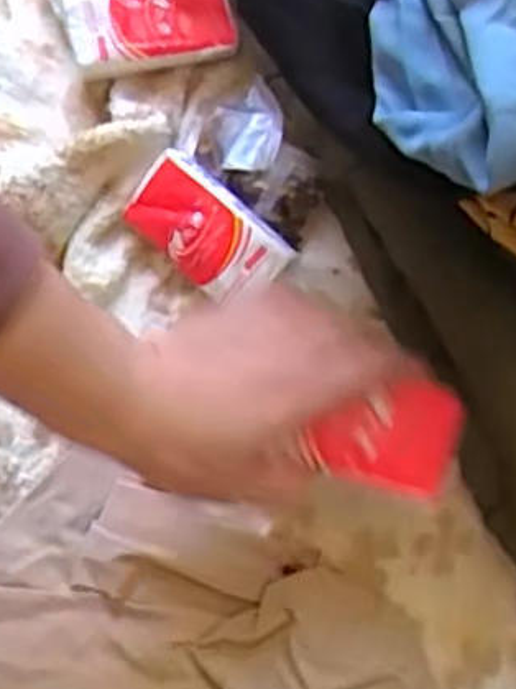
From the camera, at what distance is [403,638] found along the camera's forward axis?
1.794ft

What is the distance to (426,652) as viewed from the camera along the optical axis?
55.1 cm

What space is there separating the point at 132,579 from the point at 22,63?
0.33 meters

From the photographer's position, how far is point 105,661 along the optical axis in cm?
54.1

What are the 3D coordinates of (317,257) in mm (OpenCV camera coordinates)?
(37, -54, 611)

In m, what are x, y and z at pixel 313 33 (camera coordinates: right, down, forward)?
(0.026, -0.151, 0.472)

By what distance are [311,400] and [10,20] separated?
14.46 inches

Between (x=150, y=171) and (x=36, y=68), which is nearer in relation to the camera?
(x=150, y=171)

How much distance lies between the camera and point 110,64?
61.9 cm

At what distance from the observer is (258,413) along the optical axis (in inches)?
18.15

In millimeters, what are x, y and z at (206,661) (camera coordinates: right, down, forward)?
(-23, 153, 532)

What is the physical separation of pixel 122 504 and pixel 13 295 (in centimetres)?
20.4

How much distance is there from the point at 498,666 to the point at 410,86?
1.018 ft

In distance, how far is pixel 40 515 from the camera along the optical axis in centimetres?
58.0

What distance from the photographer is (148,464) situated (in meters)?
0.45

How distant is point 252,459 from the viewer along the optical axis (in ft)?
1.53

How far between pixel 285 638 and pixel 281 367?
14.6 centimetres

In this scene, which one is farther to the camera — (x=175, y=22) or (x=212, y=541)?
(x=175, y=22)

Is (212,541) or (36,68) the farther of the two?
(36,68)

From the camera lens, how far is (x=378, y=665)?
53.0 cm

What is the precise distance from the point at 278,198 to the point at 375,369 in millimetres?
161
